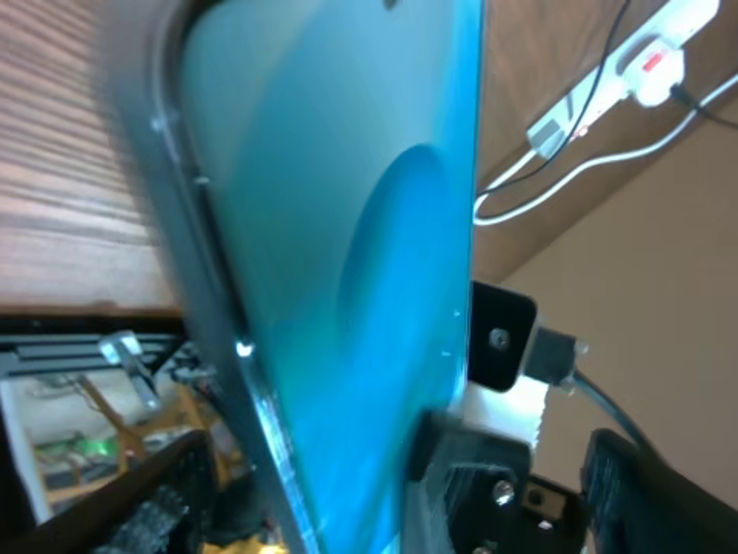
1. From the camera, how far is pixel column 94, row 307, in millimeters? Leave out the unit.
402
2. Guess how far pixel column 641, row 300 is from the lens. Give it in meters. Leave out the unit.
0.801
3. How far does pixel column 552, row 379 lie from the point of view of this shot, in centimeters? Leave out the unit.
19.7
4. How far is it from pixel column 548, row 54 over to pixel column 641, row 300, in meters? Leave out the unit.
0.537
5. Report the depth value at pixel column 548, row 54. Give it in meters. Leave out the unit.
0.421
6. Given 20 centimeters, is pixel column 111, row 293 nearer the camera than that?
no
